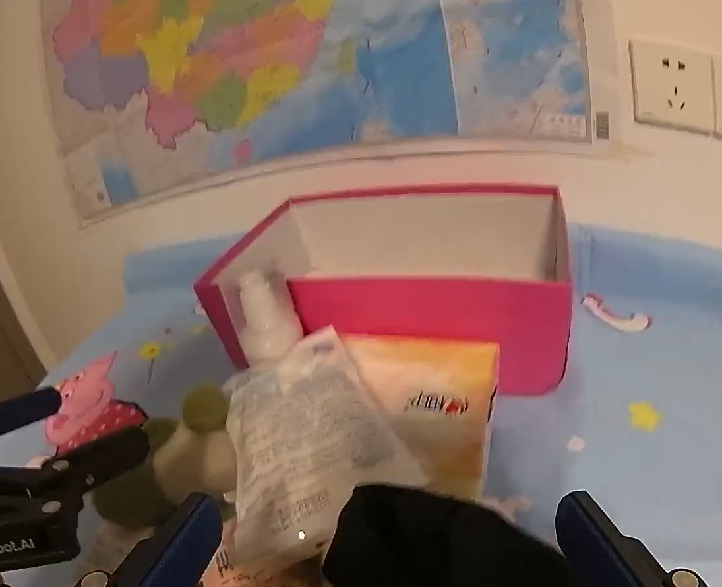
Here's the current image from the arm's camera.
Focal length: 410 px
Estimate the camera's range to the point at x=146, y=268. I need it in centimetres. Round it. Don't use digits. fifty-eight centimetres
Which is nearer in depth, the point at x=229, y=308 or the point at x=263, y=178? the point at x=229, y=308
Is the point at x=200, y=313 or is the point at x=636, y=371 the farther one from the camera? the point at x=200, y=313
distance from the point at x=146, y=268 to the point at x=229, y=308? I need it in centimetres. Round it. Don't use digits. thirty-nine centimetres
Depth of the point at x=631, y=414 from the viewer? I need it in centimetres. Round it. Don't use digits. nineteen centimetres
Estimate the camera's range to the point at x=202, y=551. I need it in centimetres. Round it. Don't use digits. eight centimetres
